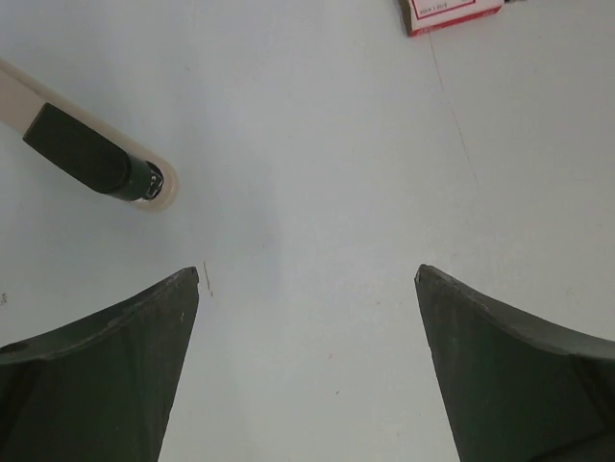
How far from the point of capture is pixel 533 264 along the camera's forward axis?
10.65 inches

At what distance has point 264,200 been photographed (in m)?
0.26

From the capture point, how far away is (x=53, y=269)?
0.25 m

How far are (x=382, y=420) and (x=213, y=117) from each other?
24.1 centimetres

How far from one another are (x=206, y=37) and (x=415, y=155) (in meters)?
0.16

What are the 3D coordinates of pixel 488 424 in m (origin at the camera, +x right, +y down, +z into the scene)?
(0.044, 0.047, 0.091)

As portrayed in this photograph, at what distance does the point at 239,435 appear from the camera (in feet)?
0.85

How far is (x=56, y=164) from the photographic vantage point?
0.20m

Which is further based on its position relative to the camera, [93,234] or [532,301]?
[532,301]

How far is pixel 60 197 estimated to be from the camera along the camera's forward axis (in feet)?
0.81

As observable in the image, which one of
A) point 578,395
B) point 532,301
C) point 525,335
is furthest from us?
point 532,301

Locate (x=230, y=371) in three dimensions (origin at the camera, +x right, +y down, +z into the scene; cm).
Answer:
(-5.6, 9.4, 25.7)

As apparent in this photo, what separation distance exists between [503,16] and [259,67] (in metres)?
0.18

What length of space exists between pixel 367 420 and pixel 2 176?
0.30 m

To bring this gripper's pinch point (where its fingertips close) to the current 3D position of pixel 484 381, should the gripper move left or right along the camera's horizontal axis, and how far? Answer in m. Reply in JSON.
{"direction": "right", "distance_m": 0.045}

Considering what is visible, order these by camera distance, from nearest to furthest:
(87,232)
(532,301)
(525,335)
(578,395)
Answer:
(578,395)
(525,335)
(87,232)
(532,301)

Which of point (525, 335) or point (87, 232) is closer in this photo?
point (525, 335)

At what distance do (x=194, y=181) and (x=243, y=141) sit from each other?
42mm

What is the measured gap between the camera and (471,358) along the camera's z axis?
100mm

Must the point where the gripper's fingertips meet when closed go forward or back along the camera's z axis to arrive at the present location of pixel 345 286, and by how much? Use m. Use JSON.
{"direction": "forward", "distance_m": 0.112}

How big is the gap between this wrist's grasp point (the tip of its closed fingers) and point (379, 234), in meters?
0.12

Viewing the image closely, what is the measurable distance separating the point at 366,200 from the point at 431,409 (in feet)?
0.52

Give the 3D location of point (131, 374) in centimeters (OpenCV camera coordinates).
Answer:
(-4.6, 3.6, 9.6)

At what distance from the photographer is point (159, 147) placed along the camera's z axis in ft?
0.82

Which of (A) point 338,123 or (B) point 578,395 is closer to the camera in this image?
(B) point 578,395

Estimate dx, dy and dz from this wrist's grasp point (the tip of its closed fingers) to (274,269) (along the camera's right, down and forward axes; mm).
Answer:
(-23, 6, 109)

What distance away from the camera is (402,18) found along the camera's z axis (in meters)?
0.26
